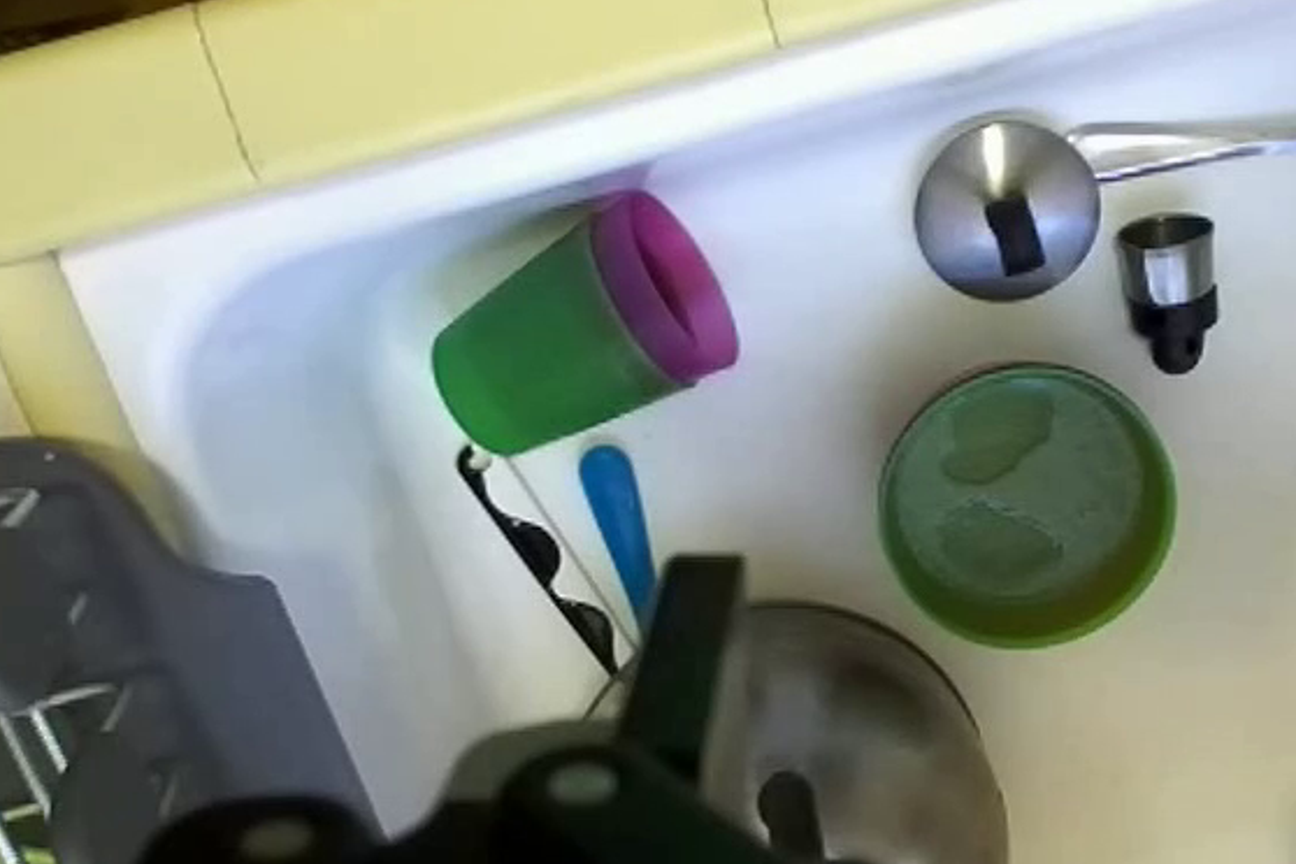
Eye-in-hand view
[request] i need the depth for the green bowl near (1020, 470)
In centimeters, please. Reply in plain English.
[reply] Looks like 68.9 cm.
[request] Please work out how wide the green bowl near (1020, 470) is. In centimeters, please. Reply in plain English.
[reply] I'd put it at 11.8 cm.
